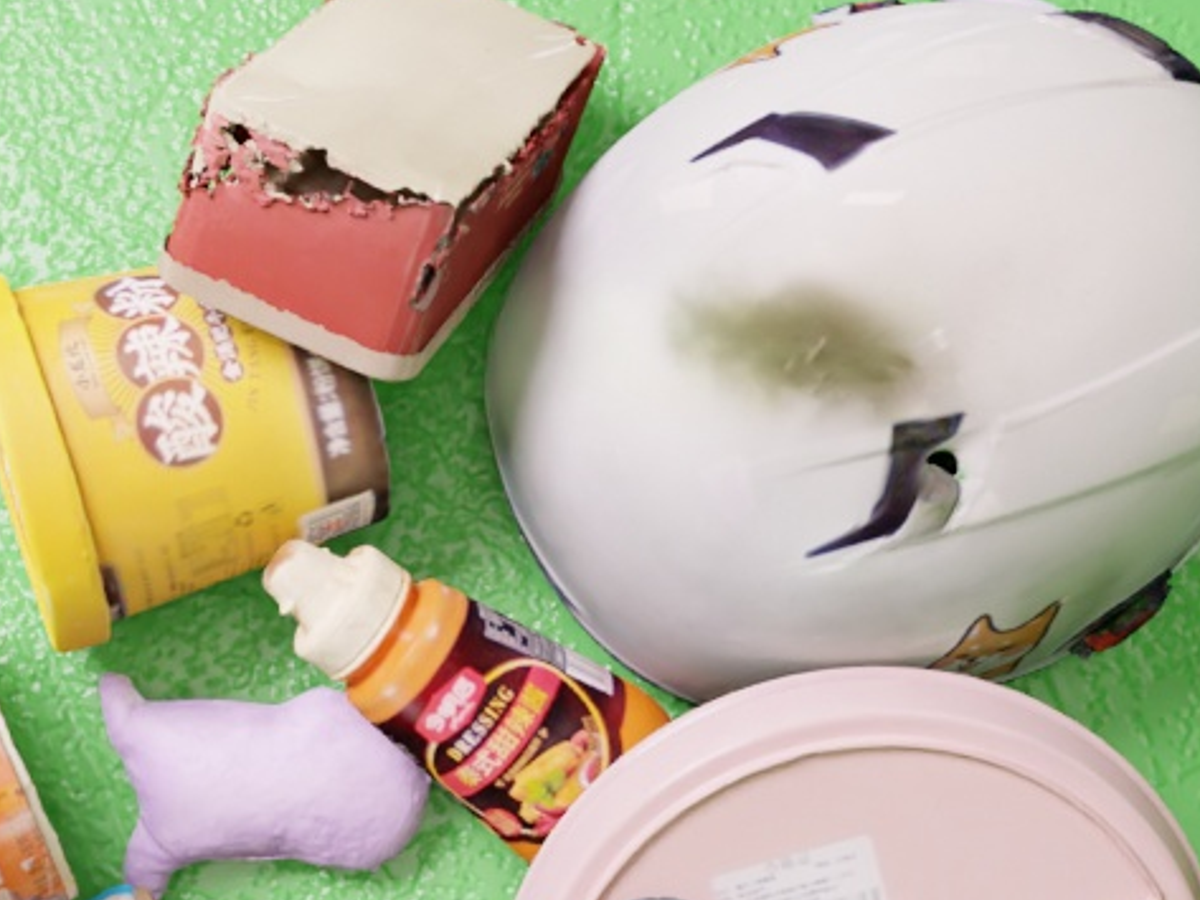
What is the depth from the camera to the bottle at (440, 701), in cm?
73.2
